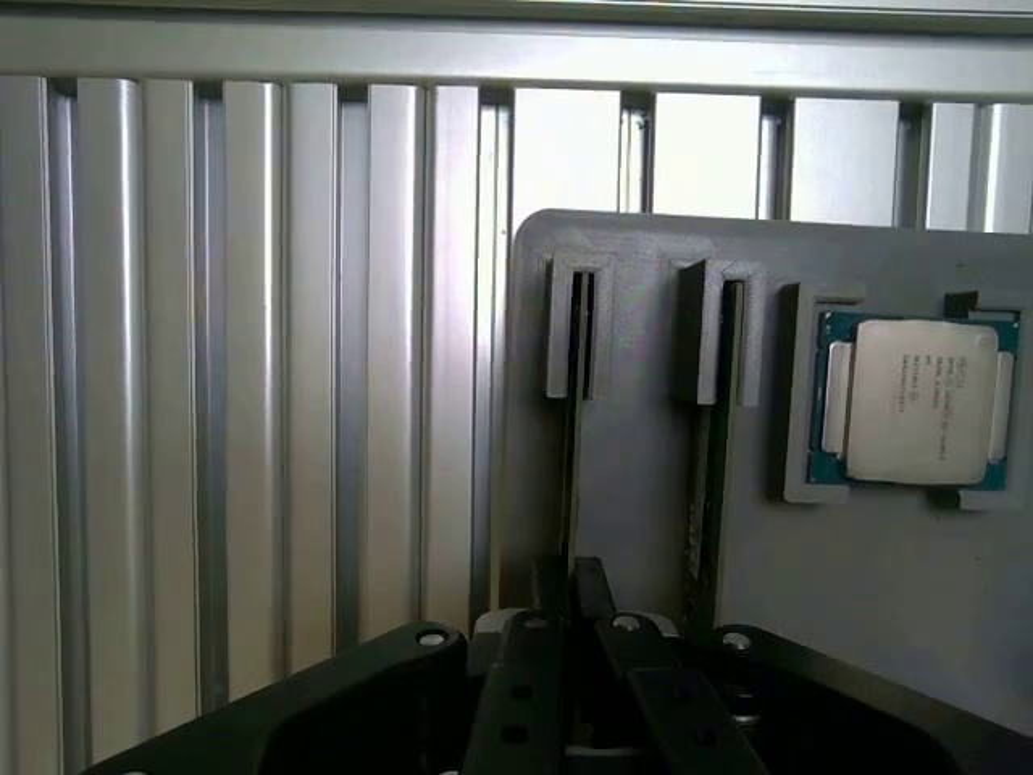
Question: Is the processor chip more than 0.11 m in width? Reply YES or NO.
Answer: NO

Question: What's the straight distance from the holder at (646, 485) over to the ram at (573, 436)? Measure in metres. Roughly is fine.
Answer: around 0.03 m

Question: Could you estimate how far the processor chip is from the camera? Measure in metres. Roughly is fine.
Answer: around 0.16 m

